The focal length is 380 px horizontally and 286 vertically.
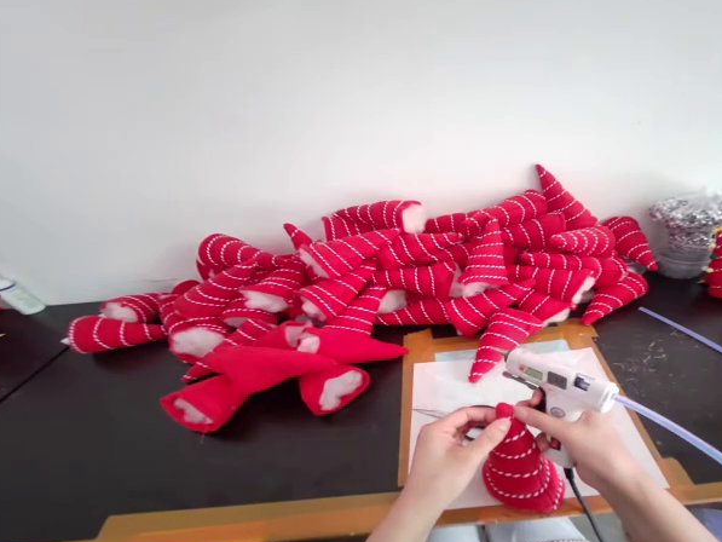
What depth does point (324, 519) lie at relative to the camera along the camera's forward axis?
37.9 centimetres

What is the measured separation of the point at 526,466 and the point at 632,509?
0.102 meters

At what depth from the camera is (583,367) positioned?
0.467 m

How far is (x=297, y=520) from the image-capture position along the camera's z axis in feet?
1.268

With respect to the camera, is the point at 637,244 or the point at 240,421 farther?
the point at 637,244

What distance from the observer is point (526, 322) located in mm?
531

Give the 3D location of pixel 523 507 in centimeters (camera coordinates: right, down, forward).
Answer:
(15.1, 30.9, 30.7)

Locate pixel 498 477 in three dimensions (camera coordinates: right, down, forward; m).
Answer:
(0.128, 0.270, 0.320)

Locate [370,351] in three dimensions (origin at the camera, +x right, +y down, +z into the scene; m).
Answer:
(0.015, 0.157, 0.566)

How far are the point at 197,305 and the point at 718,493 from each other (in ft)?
2.547

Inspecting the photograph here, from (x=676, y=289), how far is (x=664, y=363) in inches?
11.13

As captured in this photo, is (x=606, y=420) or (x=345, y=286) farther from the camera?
(x=345, y=286)

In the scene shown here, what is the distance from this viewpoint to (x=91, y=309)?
1091 millimetres

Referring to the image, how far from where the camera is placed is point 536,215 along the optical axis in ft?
2.067

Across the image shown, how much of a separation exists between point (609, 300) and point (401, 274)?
35.8 cm

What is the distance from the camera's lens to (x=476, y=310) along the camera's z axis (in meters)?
0.573

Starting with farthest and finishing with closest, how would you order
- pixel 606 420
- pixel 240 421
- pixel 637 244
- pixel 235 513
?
pixel 637 244, pixel 240 421, pixel 235 513, pixel 606 420

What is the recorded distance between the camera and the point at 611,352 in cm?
48.3

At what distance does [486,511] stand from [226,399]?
37.1 cm

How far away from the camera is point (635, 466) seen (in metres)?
0.232

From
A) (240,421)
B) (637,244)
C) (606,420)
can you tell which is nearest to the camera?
(606,420)

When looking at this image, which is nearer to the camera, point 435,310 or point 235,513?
point 235,513

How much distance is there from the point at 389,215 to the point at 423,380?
1.176 feet
